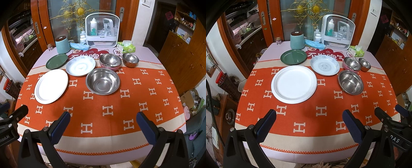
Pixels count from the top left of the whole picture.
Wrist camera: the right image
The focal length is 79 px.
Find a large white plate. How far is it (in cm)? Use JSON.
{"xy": [294, 84], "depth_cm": 39.2}
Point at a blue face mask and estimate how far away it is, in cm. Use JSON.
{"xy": [314, 44], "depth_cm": 56.7}
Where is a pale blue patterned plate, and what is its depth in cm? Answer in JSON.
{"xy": [324, 65], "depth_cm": 46.7}
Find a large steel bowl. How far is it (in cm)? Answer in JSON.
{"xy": [350, 82], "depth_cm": 40.6}
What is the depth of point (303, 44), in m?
0.560
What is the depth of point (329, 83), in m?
0.406
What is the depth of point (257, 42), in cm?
128.1
